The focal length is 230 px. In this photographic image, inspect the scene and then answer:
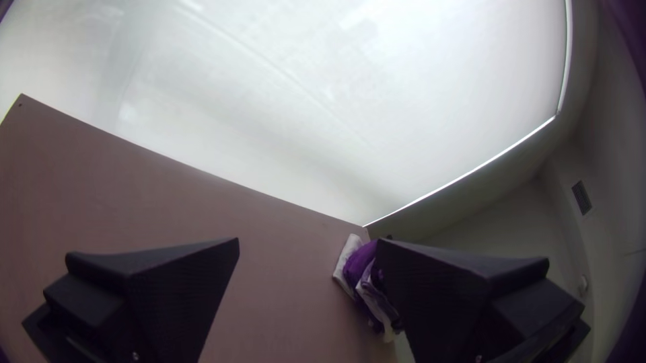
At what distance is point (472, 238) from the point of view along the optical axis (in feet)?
5.122

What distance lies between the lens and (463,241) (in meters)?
1.609

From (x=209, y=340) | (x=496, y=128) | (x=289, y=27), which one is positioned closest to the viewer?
(x=209, y=340)

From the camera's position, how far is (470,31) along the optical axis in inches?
14.71

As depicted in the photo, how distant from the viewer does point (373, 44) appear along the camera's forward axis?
1.373ft

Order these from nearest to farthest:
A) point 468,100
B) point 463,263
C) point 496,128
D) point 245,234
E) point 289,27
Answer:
point 463,263 → point 289,27 → point 245,234 → point 468,100 → point 496,128

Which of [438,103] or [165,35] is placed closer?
[165,35]

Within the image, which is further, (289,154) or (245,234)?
(289,154)

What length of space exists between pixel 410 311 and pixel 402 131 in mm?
681

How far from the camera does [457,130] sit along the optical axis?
692mm

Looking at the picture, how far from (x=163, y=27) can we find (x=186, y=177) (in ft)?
1.005

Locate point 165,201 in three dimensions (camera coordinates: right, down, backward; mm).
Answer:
(-258, 28, -370)

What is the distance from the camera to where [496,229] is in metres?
1.439

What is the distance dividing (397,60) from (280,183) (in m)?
0.523

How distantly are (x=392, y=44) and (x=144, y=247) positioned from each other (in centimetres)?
62.4

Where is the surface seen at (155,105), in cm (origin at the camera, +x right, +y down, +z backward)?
(-34.3, -18.3, -42.2)

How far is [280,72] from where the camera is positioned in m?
0.448

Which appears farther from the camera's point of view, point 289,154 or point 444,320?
point 289,154

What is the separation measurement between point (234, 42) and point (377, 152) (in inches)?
21.51

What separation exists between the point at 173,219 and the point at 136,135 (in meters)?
0.290

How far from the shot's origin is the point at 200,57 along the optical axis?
37.0 cm

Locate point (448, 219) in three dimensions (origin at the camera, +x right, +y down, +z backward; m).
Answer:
(1.097, 0.260, -1.546)

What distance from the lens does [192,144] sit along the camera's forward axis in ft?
1.808
